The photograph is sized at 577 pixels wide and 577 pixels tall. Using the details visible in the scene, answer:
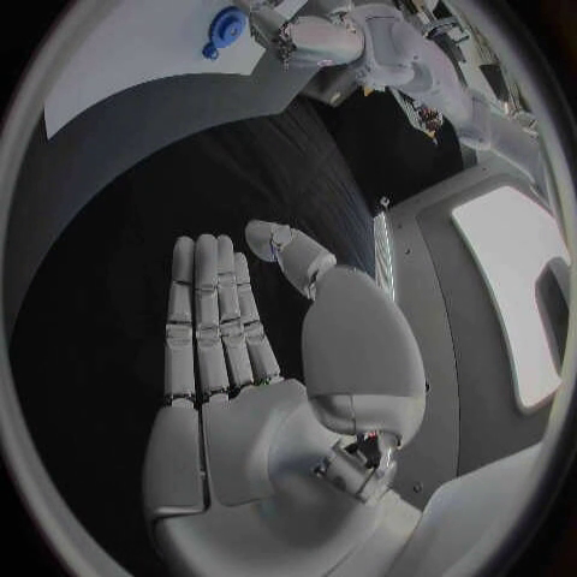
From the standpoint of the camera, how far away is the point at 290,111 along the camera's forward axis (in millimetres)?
1328

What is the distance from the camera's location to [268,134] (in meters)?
1.01

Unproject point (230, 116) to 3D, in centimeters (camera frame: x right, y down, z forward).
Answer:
(-14.7, -38.4, 33.9)

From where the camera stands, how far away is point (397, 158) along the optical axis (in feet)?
7.11

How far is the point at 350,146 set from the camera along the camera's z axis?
7.603 ft

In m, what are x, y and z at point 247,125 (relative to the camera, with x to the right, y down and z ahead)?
(-0.243, -0.877, 0.866)

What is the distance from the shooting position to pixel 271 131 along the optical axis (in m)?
1.04

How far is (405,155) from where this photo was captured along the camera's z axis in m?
2.07

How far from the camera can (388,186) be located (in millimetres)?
2584

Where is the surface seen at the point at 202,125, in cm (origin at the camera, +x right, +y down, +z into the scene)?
(-19.3, -31.2, 28.4)

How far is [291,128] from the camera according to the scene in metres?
1.26

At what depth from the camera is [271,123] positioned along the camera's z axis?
1.06 metres
